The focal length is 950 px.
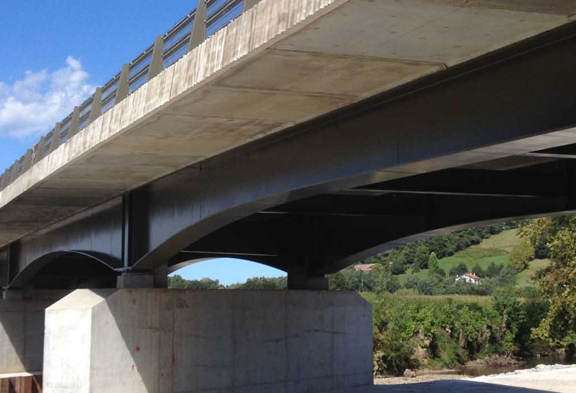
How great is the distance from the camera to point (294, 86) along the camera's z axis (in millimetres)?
10958

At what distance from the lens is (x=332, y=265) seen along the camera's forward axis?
2518cm

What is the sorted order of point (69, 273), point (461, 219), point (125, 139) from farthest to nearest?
1. point (69, 273)
2. point (461, 219)
3. point (125, 139)

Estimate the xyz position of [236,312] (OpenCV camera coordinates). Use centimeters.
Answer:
(-123, 274, 2261)

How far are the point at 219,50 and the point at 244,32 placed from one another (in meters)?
0.75

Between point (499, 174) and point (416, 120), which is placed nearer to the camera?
point (416, 120)

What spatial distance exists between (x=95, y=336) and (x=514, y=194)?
924 centimetres

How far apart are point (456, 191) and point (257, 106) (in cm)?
481

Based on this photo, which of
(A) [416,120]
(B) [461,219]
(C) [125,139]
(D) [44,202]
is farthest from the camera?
(D) [44,202]

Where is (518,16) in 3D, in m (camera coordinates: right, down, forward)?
(2.00, -1.56, 8.16)

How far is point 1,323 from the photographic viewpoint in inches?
1433

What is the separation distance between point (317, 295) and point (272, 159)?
31.9ft

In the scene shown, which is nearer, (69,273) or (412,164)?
(412,164)

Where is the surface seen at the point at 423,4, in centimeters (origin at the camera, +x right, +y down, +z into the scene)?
(113, -160, 787)

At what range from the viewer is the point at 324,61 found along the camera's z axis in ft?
32.2

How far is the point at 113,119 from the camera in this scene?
14.6 meters

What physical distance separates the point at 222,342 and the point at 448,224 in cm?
622

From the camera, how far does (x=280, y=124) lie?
43.6 feet

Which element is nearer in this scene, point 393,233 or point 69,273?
point 393,233

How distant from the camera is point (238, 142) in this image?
47.7 ft

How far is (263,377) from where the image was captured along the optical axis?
2305cm

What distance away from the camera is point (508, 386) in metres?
23.4

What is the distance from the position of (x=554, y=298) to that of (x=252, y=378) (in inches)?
985
